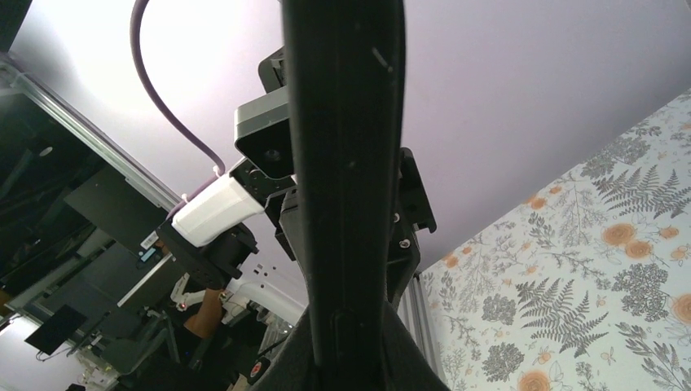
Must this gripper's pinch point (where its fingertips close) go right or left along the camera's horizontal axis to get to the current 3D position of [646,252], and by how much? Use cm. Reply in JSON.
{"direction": "right", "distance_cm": 39.1}

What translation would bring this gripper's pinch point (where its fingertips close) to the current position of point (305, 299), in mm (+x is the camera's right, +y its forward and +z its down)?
(-67, 446, 122)

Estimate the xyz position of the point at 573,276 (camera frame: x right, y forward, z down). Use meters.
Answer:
(0.331, 0.507, 0.114)

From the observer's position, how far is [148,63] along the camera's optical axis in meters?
0.698

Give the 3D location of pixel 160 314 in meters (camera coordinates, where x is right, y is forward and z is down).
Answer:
(-1.823, 3.387, 1.125)

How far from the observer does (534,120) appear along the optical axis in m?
0.694

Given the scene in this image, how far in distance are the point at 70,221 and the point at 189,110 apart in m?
4.355

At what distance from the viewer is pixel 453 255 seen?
2.465ft

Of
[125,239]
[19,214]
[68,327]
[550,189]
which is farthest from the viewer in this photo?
[19,214]

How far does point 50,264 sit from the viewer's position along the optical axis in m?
3.744

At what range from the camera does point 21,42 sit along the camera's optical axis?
0.699 m

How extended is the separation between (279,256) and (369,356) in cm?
83.0

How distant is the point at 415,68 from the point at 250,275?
481mm

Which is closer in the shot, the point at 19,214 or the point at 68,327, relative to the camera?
the point at 68,327

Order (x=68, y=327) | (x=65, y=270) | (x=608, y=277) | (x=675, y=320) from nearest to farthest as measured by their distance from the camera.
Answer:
(x=675, y=320)
(x=608, y=277)
(x=68, y=327)
(x=65, y=270)

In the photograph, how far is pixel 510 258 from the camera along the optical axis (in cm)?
62.2

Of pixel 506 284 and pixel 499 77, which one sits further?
pixel 499 77

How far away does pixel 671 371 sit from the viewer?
1.157 feet

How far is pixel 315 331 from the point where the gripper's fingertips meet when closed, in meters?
0.037

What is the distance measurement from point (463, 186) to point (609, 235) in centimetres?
29.6

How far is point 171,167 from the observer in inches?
31.55

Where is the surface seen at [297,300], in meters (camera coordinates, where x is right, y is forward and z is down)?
(-0.075, 0.532, 0.156)

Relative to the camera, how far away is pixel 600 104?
67.4 centimetres

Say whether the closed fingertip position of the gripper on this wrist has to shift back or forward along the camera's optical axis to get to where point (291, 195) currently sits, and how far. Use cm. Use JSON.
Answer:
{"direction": "forward", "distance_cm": 13.5}

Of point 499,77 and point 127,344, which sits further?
point 127,344

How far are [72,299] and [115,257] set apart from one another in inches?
19.52

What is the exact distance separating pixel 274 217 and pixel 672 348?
436mm
